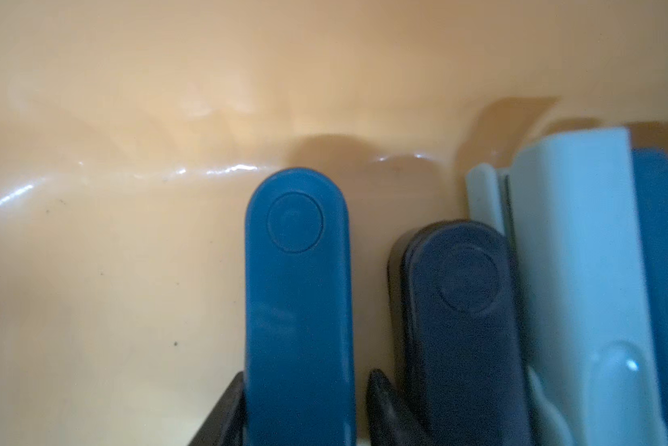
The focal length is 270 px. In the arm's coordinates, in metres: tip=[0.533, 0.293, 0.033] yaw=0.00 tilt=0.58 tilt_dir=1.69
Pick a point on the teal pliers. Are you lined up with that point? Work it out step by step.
Teal pliers: at (298, 306)
Spot straight below the gripper: (312, 386)
Gap right in the image ≈ -0.003 m
Gap up in the image ≈ 0.029 m
Image right, in the arm's axes = (cos(yaw), sin(yaw)) = (cos(0.00), sin(0.00)) = (1.000, 0.000)
Image up, in the arm's axes = (-sin(yaw), cos(yaw)) = (0.000, 1.000)
Move = gap right * image right + gap up * image up = -0.003 * (1.000, 0.000) + 0.029 * (0.000, 1.000) = (-0.003, 0.029) m
New position = tip + move = (0.533, 0.293) + (-0.003, 0.029) = (0.530, 0.322) m
Length of the move = sqrt((-0.003)^2 + 0.029^2) = 0.029 m
Lined up (within 0.02 m)? 0.029 >= 0.02, so no
